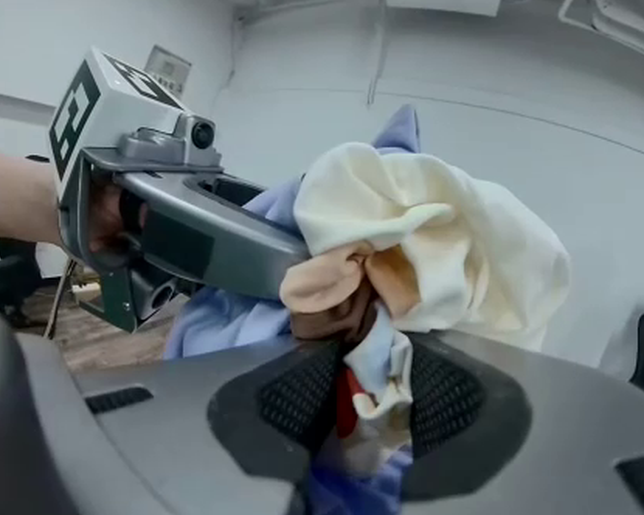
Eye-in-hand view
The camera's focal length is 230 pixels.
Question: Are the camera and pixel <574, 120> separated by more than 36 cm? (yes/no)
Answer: yes

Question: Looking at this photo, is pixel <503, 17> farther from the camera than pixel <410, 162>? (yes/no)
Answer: yes

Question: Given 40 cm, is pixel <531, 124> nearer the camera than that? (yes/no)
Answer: no

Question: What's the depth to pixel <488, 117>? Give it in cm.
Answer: ~115.0 cm

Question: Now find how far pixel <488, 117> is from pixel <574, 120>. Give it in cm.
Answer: ~68.2 cm

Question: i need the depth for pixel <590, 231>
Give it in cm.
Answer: ~94.6 cm

